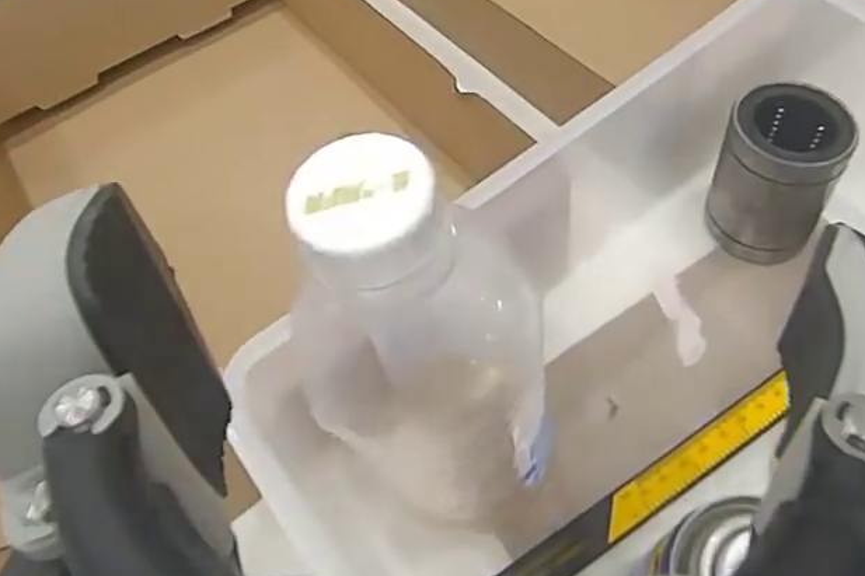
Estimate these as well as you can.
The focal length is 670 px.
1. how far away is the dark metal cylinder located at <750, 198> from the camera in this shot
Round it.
Looks like 29cm.
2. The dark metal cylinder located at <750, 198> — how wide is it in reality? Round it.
Approximately 5cm.
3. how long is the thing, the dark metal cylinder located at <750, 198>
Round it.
8cm.
